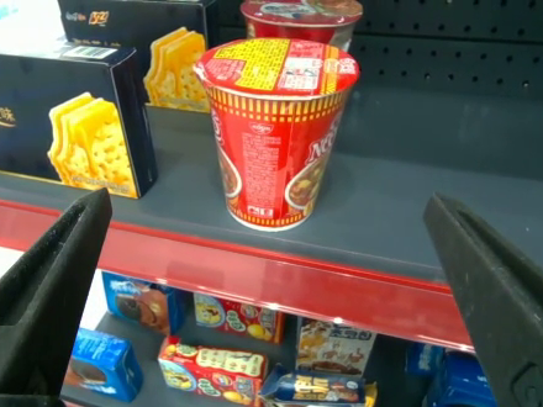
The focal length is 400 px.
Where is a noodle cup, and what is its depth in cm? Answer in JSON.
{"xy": [279, 130], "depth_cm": 21.1}
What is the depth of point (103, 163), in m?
0.282
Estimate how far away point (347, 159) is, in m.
0.331
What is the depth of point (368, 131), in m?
0.368
